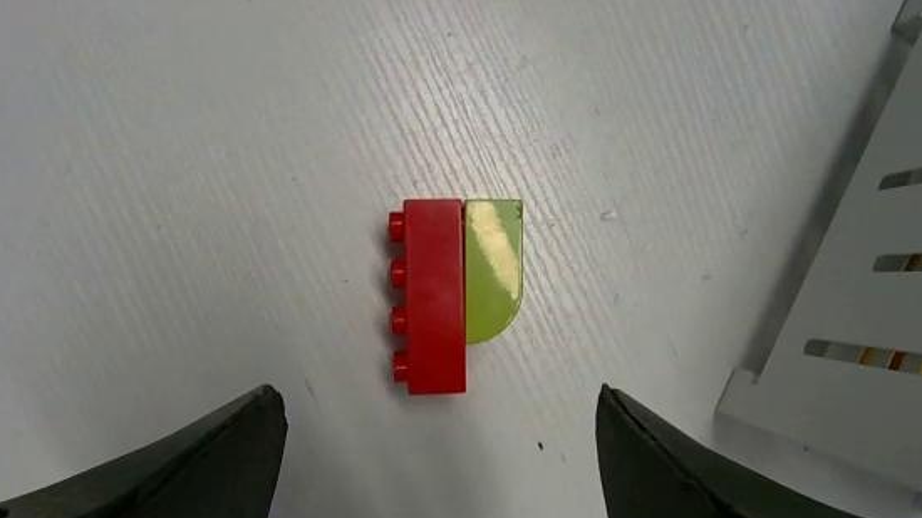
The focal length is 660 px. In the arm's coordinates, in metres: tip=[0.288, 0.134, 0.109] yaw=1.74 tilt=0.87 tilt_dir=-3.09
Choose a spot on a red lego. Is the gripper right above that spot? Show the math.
Red lego: at (426, 227)
Where the gripper would land: (418, 375)
Gap right in the picture ≈ 0.002 m
Gap up in the picture ≈ 0.048 m
Picture right, in the arm's axes = (cos(yaw), sin(yaw)) = (cos(1.74), sin(1.74)) = (-0.168, 0.986)
Picture up, in the arm's axes = (-sin(yaw), cos(yaw)) = (-0.986, -0.168)
Move = gap right * picture right + gap up * picture up = 0.002 * (-0.168, 0.986) + 0.048 * (-0.986, -0.168) = (-0.048, -0.006) m
New position = tip + move = (0.288, 0.134) + (-0.048, -0.006) = (0.240, 0.128) m
Length of the move = sqrt((-0.048)^2 + (-0.006)^2) = 0.048 m
Lined up (within 0.02 m)? 0.048 >= 0.02, so no
